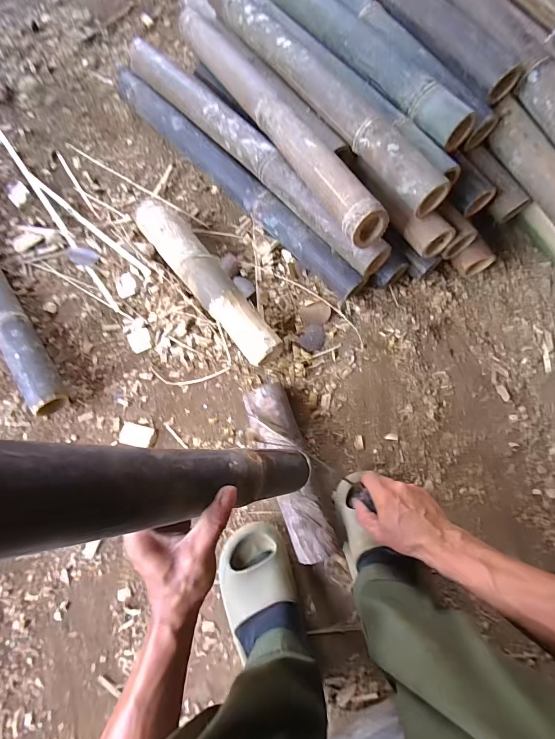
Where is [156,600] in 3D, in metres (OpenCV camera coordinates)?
(-0.101, 0.194, 0.299)

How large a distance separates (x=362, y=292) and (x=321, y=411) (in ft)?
0.767

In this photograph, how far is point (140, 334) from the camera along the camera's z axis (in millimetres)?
657

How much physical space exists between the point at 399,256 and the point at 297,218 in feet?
0.616

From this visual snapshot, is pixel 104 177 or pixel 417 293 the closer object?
pixel 417 293

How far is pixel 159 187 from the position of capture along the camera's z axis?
727 millimetres

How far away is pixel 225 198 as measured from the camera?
71.7 centimetres

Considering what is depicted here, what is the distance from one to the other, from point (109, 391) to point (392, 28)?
2.614ft

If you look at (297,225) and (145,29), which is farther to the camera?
(145,29)

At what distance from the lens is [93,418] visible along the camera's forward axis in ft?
2.072

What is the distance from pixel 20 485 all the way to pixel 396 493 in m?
0.396

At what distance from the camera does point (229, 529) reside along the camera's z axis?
0.578m

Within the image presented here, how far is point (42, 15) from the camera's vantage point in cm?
84.6

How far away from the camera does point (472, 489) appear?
1.925 ft

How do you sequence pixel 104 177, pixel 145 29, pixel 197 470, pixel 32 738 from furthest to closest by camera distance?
pixel 145 29, pixel 104 177, pixel 32 738, pixel 197 470

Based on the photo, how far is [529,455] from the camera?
0.595 meters

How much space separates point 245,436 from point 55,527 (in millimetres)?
429

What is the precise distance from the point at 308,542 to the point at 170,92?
2.781ft

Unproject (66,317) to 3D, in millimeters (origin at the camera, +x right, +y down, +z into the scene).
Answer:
(-392, -97, 664)

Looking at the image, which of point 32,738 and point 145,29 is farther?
point 145,29

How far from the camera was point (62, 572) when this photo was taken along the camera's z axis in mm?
572

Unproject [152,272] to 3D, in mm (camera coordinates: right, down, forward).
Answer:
(-225, -176, 645)

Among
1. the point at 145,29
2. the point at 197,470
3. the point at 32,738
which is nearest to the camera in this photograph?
the point at 197,470
